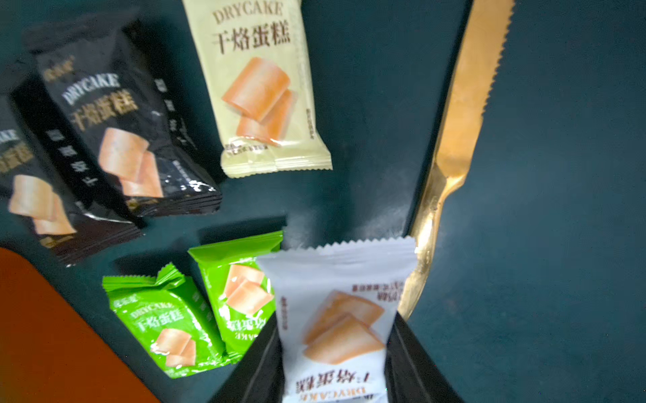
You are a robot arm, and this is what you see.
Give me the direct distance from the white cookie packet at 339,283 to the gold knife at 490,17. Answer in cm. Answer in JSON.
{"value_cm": 12.1}
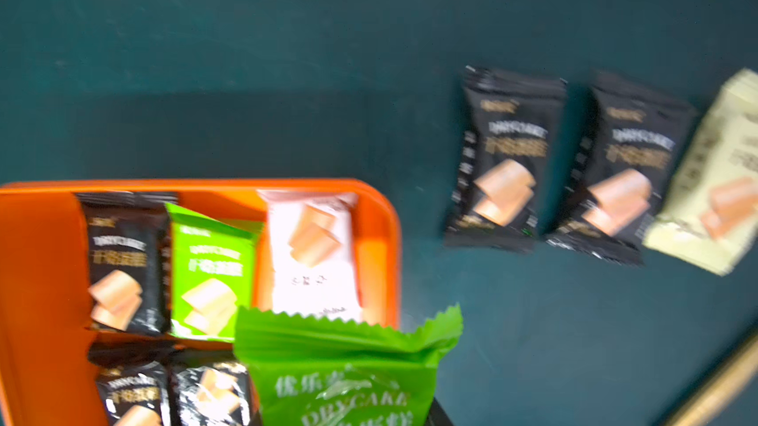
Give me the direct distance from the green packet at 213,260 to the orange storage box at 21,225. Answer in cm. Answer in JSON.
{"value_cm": 8.9}
